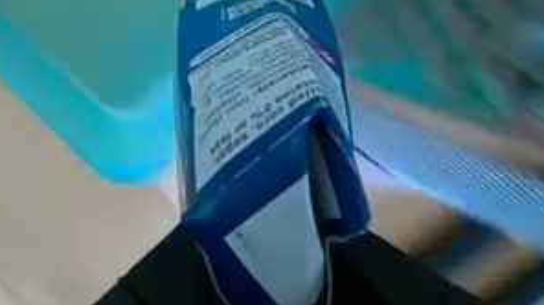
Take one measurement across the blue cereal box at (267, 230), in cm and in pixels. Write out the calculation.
Actual size ≈ 2.5 cm
Opposite edges: (192, 235), (366, 225)
Apparent size = √((366 − 192)² + (235 − 225)²) = 174 px
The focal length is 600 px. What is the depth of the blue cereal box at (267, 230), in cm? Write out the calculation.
Distance from the camera = focal length × actual size / apparent size = 600 × 2.5 / 174 = 8.6 cm
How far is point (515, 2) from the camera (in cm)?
19.1
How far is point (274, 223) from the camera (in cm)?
8.2
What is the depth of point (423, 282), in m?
0.07
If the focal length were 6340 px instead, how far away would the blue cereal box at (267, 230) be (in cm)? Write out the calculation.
Distance from the camera = focal length × actual size / apparent size = 6340 × 2.5 / 174 = 91.1 cm
